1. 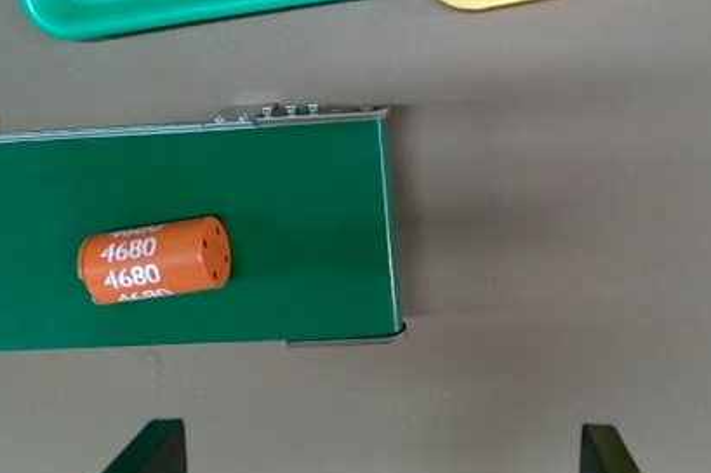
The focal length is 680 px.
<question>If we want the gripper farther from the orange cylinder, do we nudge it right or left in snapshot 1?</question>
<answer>right</answer>
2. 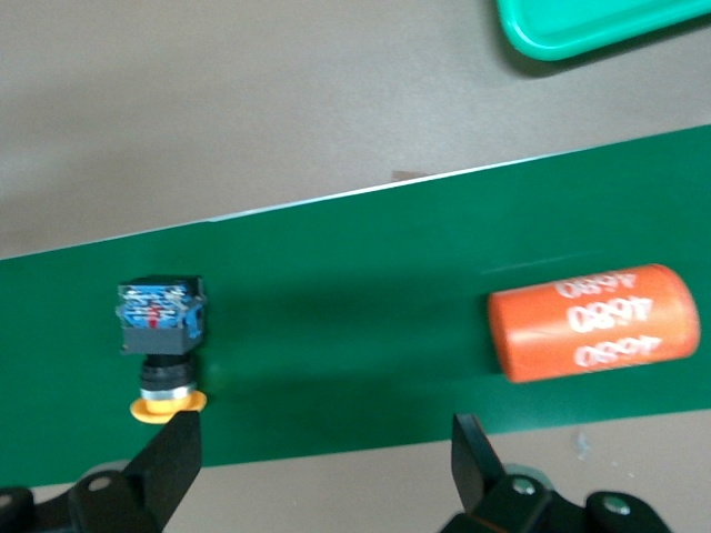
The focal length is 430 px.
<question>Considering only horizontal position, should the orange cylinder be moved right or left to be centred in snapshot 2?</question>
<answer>left</answer>
